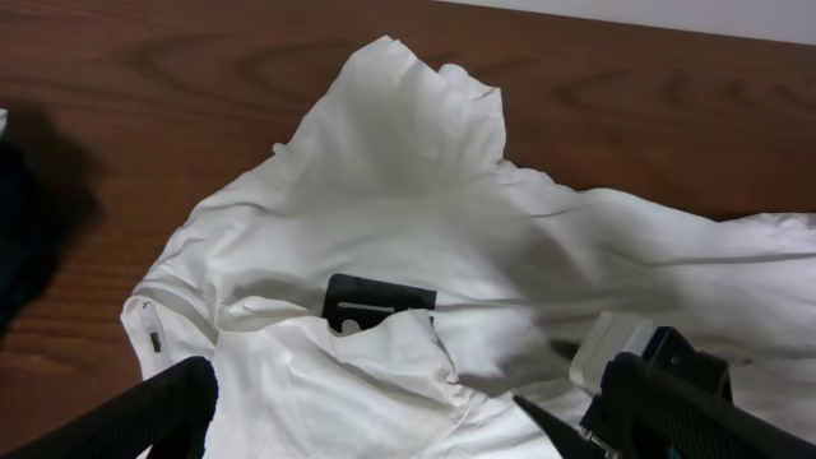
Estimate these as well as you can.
The approach depth from the fingertips to the shirt at pixel x=408, y=180 is about 26.7 centimetres.
